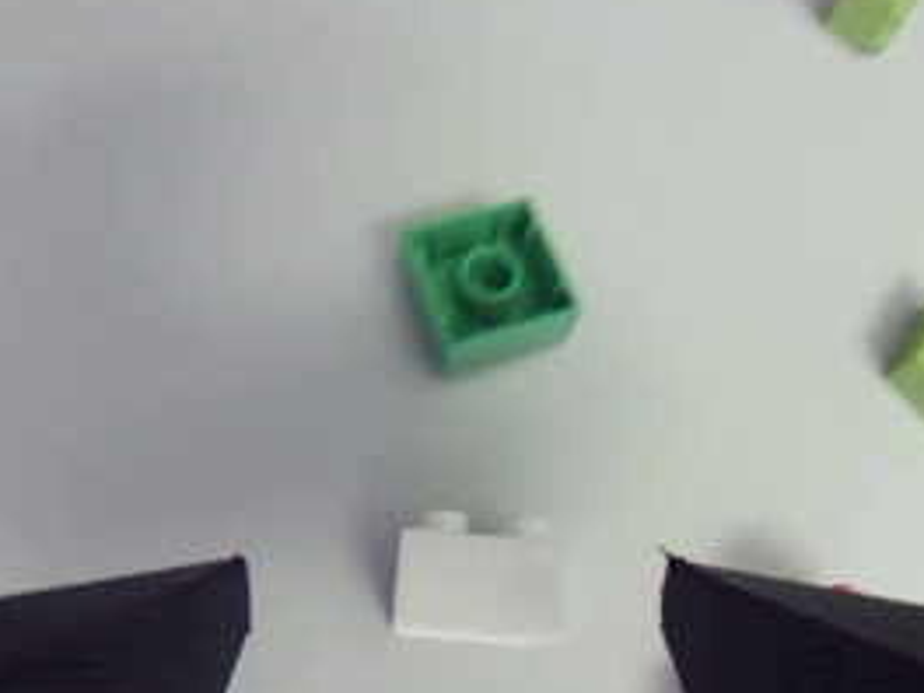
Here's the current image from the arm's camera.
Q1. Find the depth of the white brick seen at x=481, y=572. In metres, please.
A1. 0.143 metres

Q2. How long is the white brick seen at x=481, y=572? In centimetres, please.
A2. 3.1 centimetres

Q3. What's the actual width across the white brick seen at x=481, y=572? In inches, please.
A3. 0.8 inches

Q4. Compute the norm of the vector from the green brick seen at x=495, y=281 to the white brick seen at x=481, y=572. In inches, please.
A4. 2.8 inches

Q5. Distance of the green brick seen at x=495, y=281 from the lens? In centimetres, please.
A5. 18.3 centimetres

